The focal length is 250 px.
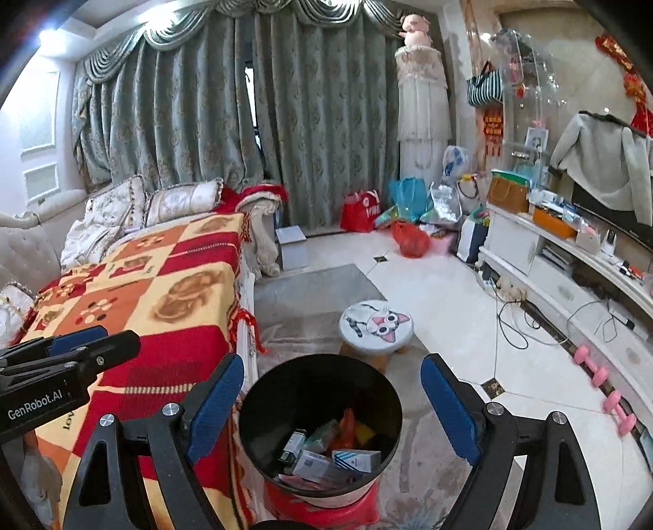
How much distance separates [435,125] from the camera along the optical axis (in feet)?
5.43

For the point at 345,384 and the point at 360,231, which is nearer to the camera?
the point at 345,384

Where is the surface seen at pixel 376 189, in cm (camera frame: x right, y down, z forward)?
(45.3, -95.2, 221.6)

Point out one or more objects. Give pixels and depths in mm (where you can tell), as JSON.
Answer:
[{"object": "green-topped box", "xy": [295, 442], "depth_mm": 377}, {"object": "white TV cabinet", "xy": [571, 277]}, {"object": "black round trash bin", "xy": [269, 391], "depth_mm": 332}]

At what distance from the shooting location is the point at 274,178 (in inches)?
75.41

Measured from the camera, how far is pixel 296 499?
0.35 metres

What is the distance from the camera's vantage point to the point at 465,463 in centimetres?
53.7

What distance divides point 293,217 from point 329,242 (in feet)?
1.63

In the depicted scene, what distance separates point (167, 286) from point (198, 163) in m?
1.56

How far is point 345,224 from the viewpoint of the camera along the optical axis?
2.17 m

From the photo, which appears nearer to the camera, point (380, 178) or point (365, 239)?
point (365, 239)

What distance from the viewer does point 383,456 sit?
30.1 cm

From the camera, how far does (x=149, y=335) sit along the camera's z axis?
373 millimetres

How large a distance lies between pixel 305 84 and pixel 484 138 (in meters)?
1.51

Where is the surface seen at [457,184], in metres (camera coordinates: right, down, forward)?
(0.976, -0.806, 1.610)

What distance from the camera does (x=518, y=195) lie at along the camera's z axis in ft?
3.36

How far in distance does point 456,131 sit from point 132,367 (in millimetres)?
2593

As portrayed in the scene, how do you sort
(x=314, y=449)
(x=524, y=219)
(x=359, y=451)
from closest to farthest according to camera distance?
(x=359, y=451) → (x=314, y=449) → (x=524, y=219)
